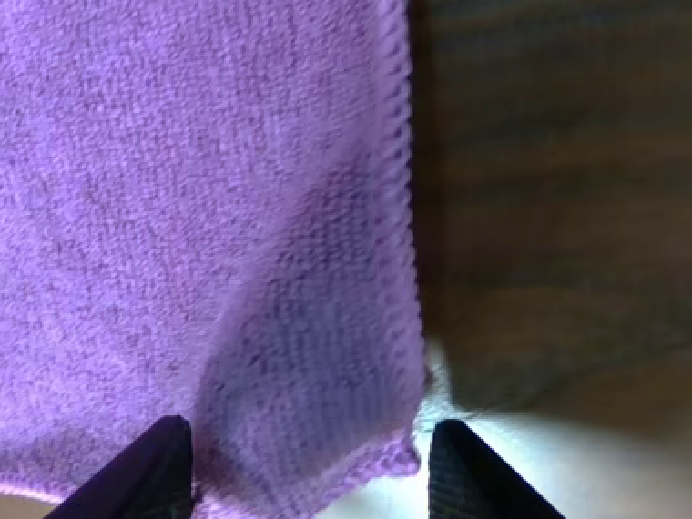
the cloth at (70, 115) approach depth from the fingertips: 40 millimetres
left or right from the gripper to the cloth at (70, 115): left
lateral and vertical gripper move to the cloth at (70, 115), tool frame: 45 millimetres left, then 48 millimetres up
